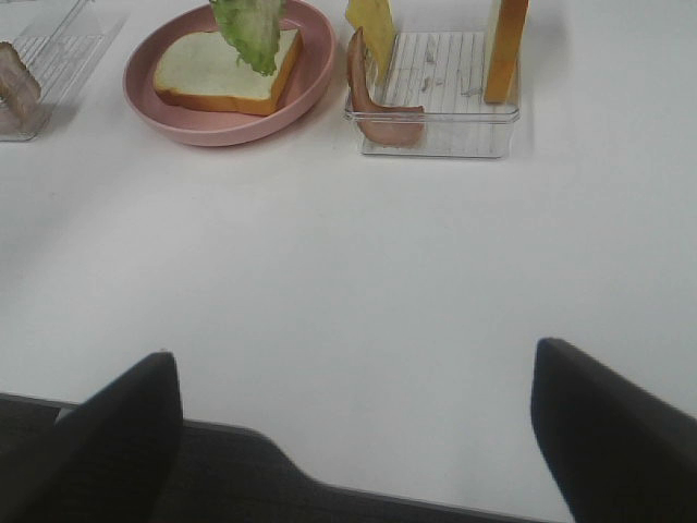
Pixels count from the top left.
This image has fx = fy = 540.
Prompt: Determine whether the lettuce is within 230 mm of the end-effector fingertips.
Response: no

